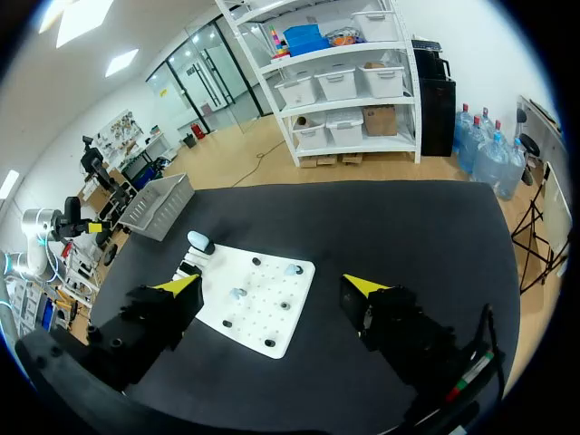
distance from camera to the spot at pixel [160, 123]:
3.62 m
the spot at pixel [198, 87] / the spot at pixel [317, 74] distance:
3.29 m
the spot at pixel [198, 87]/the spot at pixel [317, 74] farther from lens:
the spot at pixel [198, 87]
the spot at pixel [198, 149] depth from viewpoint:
3.52 m
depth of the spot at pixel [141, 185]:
2.99 m
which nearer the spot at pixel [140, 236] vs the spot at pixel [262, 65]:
the spot at pixel [140, 236]
